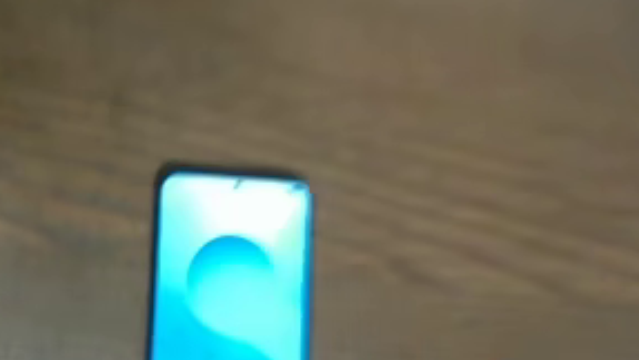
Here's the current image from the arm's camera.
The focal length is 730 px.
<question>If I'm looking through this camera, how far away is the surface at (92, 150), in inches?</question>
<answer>12.7 in</answer>
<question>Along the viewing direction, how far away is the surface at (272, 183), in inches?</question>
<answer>13.9 in</answer>
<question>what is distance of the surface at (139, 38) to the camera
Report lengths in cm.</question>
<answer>33.9 cm</answer>
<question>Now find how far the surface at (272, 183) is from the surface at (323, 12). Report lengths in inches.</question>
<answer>3.8 in</answer>
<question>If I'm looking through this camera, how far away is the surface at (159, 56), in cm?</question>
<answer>34.2 cm</answer>
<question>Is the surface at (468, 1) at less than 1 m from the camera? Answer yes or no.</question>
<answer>yes</answer>
